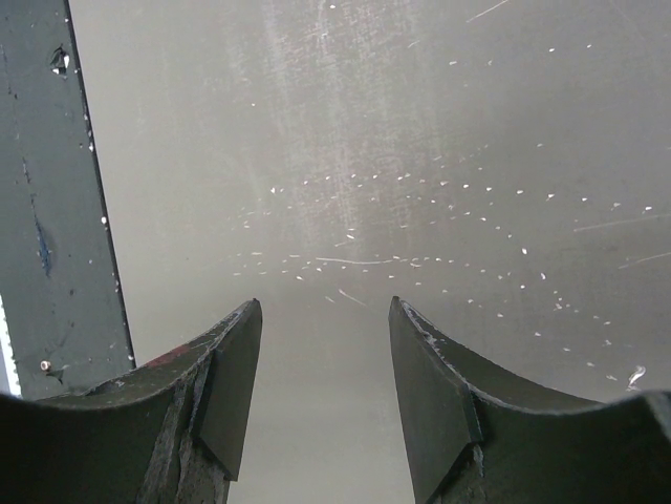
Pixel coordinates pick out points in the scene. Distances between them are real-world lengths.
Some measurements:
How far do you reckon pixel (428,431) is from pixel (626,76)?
My estimate is 0.201 meters.
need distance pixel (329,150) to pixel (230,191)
approx 0.071 meters
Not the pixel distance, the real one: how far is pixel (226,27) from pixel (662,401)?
Looks like 0.289 meters.
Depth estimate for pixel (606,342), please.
That's 0.206 meters.
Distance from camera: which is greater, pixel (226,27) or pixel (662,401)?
Farther: pixel (226,27)
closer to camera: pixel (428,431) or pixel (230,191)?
Pixel (428,431), I think.
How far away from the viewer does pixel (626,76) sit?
Approximately 0.195 meters.
